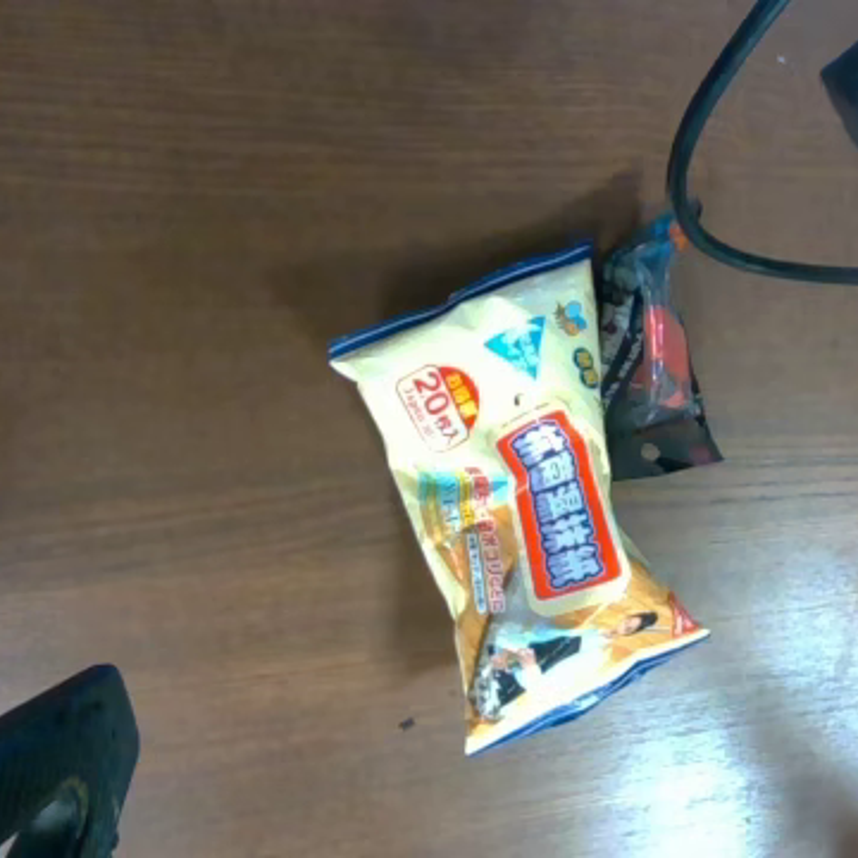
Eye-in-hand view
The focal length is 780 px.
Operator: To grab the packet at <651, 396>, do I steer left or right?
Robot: right
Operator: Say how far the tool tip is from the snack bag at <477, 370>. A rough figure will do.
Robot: approx. 270 mm
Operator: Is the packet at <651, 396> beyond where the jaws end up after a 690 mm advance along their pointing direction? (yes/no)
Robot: no
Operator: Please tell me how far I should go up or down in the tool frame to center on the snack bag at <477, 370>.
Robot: down by 60 mm
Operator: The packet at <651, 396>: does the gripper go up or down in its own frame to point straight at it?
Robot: down
